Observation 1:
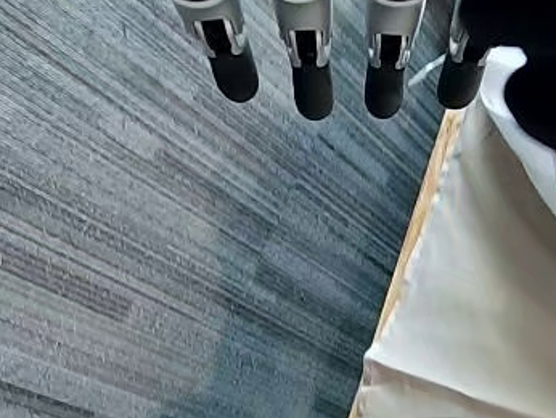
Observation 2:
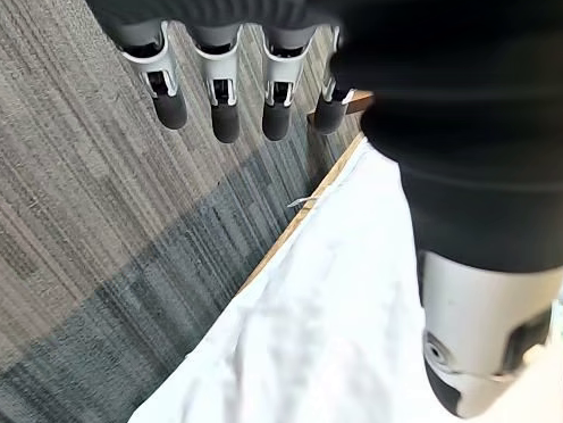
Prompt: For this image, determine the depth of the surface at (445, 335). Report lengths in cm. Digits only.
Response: 7.7

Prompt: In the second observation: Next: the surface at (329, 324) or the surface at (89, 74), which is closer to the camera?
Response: surface at (329, 324)

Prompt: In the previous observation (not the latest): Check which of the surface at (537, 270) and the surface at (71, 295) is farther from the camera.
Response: surface at (71, 295)

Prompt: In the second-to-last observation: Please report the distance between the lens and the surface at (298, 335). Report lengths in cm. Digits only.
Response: 68.6

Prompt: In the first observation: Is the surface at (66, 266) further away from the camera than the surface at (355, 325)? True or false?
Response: false

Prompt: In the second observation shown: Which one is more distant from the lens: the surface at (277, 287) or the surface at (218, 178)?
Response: surface at (218, 178)

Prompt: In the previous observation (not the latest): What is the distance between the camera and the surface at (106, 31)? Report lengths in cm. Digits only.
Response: 62.1

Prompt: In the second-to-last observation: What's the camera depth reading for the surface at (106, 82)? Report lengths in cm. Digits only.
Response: 61.4

